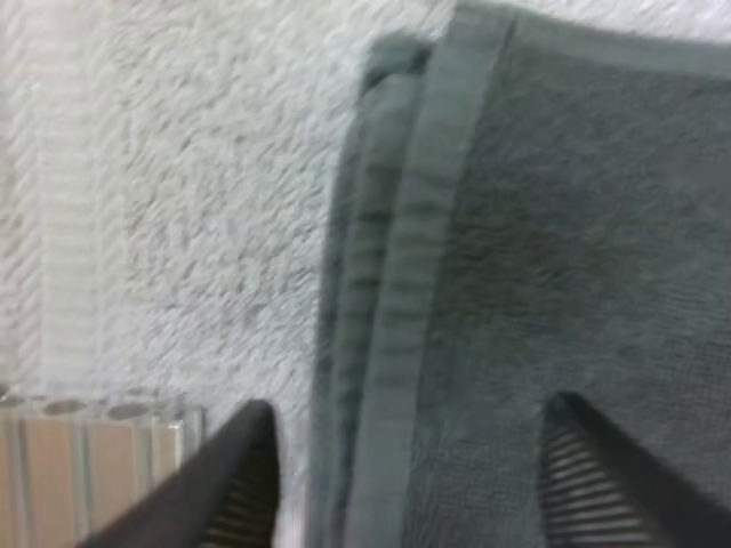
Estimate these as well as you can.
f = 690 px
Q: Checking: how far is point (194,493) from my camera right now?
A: Close to 9.8cm.
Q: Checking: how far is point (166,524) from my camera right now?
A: Close to 9.2cm.
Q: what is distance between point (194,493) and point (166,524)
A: It's about 0.7cm.
